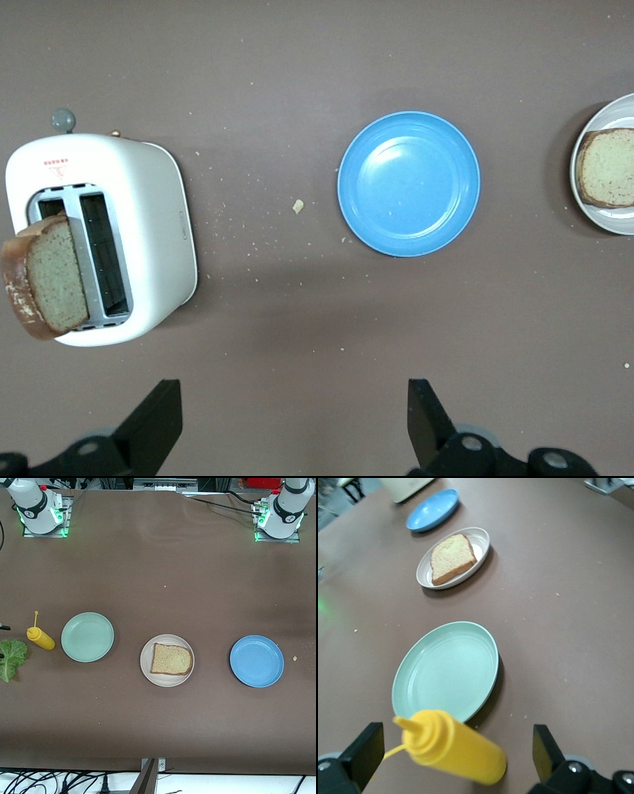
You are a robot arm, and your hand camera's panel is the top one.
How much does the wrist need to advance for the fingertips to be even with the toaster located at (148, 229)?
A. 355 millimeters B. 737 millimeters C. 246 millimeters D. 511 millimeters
C
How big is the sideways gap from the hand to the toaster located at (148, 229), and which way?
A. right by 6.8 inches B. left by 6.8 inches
B
